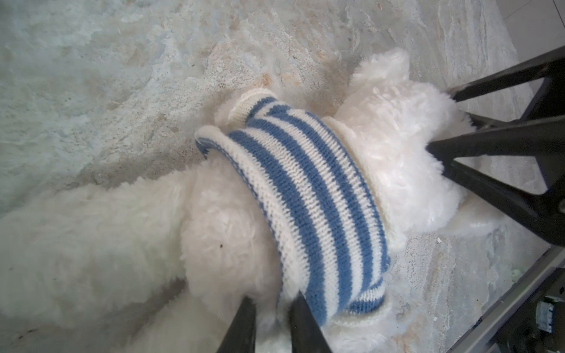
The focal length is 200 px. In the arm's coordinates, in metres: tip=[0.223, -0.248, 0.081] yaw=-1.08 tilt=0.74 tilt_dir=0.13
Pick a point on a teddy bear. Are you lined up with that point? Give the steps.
Teddy bear: at (220, 232)
Going straight down, the gripper lands at: (271, 302)
Gap right in the picture ~ -0.025 m
Gap up in the picture ~ 0.030 m
Picture right, in the arm's axes = (cos(yaw), sin(yaw)) = (cos(-1.08), sin(-1.08)) = (0.471, -0.882)
Picture up, in the arm's axes = (-sin(yaw), cos(yaw)) = (0.882, 0.471)
Move = gap right * picture right + gap up * picture up = -0.025 * (0.471, -0.882) + 0.030 * (0.882, 0.471) = (0.015, 0.036) m
New position = tip + move = (0.223, -0.248) + (0.015, 0.036) = (0.238, -0.212) m
Length of the move = sqrt(0.015**2 + 0.036**2) = 0.039 m
Lined up (within 0.02 m)? 0.039 >= 0.02, so no
